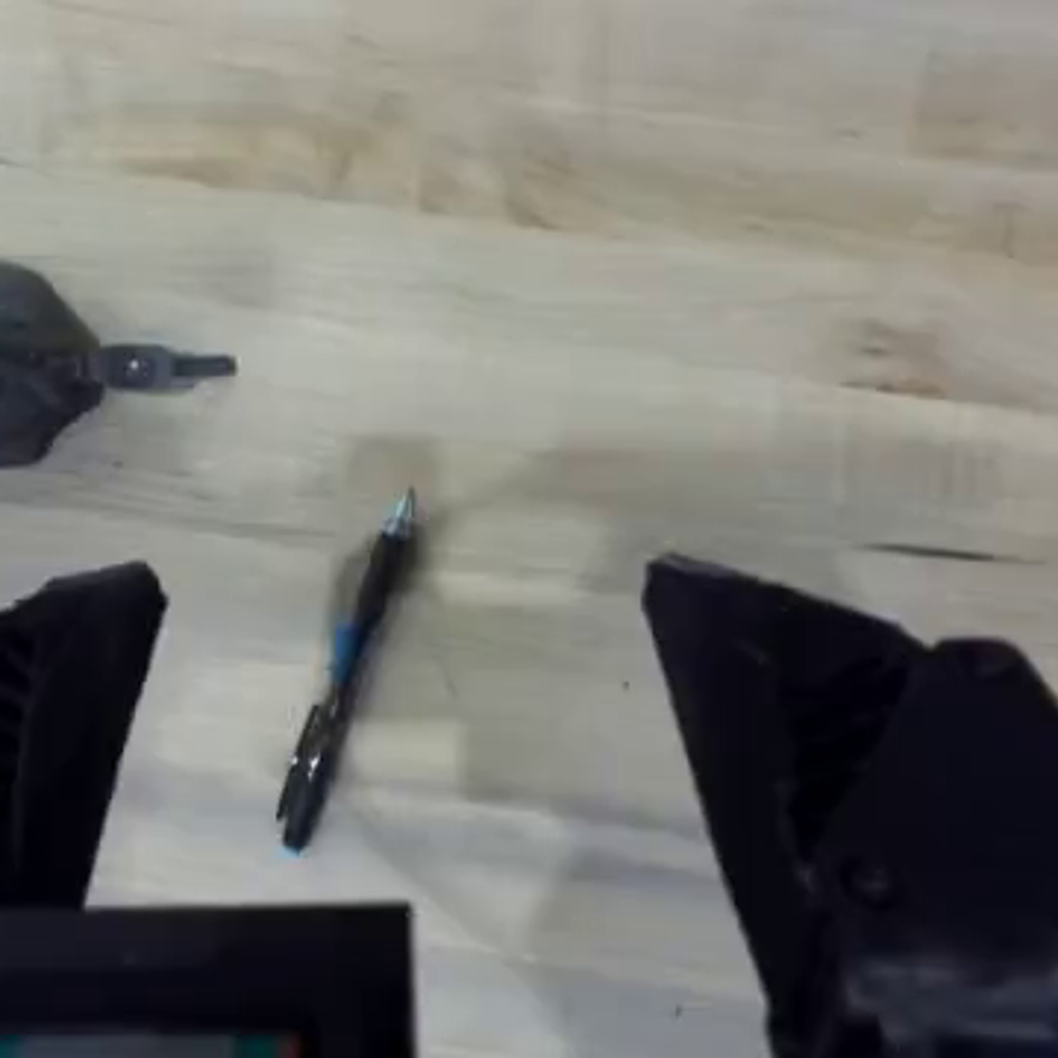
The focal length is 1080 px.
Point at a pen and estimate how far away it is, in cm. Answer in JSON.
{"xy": [392, 556], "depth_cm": 41.1}
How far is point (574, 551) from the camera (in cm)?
41.3
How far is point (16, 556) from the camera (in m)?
0.427
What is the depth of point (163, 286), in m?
0.423
